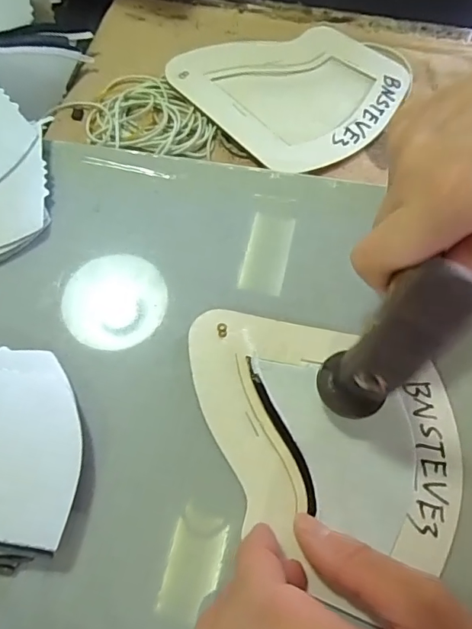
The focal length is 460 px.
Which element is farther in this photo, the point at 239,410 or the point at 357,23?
the point at 357,23

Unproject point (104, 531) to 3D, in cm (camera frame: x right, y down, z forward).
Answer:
(-6.0, 9.8, 20.3)

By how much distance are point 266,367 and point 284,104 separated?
185mm

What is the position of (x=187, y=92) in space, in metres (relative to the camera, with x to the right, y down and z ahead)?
(-0.032, -0.145, 0.308)

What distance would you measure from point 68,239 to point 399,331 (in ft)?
0.606

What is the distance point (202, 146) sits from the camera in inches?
11.90

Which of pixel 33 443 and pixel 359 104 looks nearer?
pixel 33 443

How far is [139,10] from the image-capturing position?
1.134 feet

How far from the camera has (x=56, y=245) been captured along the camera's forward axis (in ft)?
0.834

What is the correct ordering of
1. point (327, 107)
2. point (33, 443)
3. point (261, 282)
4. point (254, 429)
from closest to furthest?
point (33, 443) → point (254, 429) → point (261, 282) → point (327, 107)

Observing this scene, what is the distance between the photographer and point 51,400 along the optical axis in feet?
0.691

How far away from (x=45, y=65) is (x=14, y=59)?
0.061 ft

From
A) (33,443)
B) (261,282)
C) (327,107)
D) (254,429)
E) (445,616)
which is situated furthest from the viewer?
(327,107)

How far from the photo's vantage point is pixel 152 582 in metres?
0.196

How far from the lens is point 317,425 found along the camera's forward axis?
220mm

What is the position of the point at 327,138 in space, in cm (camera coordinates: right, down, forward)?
(5.7, -11.1, 30.2)

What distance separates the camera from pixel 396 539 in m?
0.202

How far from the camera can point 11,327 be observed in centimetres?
23.1

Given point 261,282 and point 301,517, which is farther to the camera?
point 261,282

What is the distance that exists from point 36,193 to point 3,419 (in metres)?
0.127

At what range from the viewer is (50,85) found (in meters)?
0.311

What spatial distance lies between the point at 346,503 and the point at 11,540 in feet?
0.473

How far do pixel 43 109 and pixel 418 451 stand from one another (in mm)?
311
